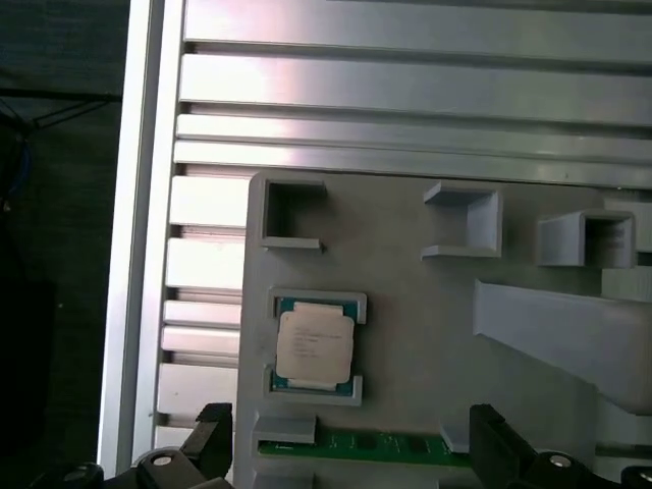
(1) How far is the green memory stick at <346, 444> located from the spot at <71, 352> (centimetres)? Round it. Don't use digits.
Solution: one hundred thirteen centimetres
(2) Can you tell how far the green memory stick at <346, 444> is from the camera (centimetres)? Round it. Don't use digits.
Solution: twenty-three centimetres
(3) Looking from the camera, how much further away is the spot at <36, 176> than the spot at <582, 114> (centimetres)? Round it. Don't use digits.
Solution: eighty-seven centimetres
(4) The spot at <463, 342> or the spot at <71, 352>: which one is nearer the camera?
Solution: the spot at <463, 342>
(5) How much distance lies between the spot at <174, 372> and the spot at <323, 34>, point to point (centimetres)? Round it. Don't use digits.
Solution: twenty-four centimetres
(6) Could you check if the spot at <323, 34> is closer to the camera than 10 centimetres?
Solution: no
(7) Distance, the spot at <562, 403> to the spot at <463, 342> (centimetres)? Round it. Don't use digits.
Solution: seven centimetres
(8) What distance separates the spot at <562, 403> from the camera (centimetres)? Round it. Don't use digits.
Solution: twenty-four centimetres
